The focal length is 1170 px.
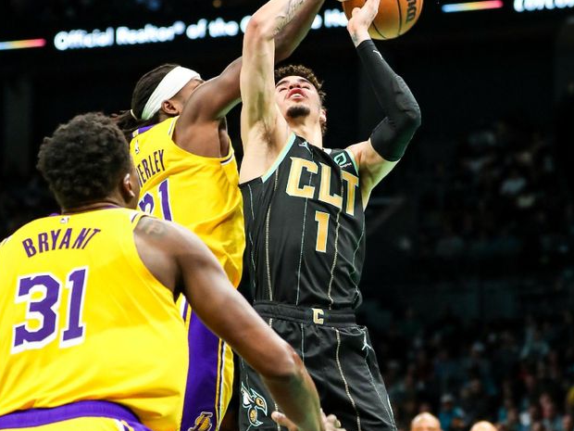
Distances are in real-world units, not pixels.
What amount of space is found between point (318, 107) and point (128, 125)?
38.1 inches

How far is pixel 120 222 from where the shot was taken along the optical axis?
3.25 m

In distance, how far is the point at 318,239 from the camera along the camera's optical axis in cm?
495

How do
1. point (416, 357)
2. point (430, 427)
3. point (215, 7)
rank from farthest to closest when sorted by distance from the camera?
point (215, 7)
point (416, 357)
point (430, 427)

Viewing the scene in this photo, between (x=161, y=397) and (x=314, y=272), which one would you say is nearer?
(x=161, y=397)

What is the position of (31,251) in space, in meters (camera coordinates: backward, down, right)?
(-3.26, 0.10, -0.71)

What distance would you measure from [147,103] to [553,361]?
416 inches

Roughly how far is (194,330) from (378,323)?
1401cm

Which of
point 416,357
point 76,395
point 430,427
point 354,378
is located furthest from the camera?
point 416,357

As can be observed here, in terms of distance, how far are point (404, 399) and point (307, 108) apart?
11.1m

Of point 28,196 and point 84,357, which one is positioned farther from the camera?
point 28,196

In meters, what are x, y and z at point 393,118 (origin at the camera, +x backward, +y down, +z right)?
(-5.18, -0.43, 0.47)

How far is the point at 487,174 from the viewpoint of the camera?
20.1m

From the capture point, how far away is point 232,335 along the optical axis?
3217mm

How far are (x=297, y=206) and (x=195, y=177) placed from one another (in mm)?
508

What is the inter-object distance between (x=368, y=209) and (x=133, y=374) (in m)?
18.7

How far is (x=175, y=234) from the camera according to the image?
10.6ft

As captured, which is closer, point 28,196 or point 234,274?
point 234,274

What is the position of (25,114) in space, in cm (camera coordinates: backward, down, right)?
(-2661, -228, -590)

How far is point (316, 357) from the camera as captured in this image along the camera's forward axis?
4775 millimetres

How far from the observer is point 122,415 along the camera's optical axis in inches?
123

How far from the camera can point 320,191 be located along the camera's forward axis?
5.06 m

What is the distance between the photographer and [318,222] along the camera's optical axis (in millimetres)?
4983
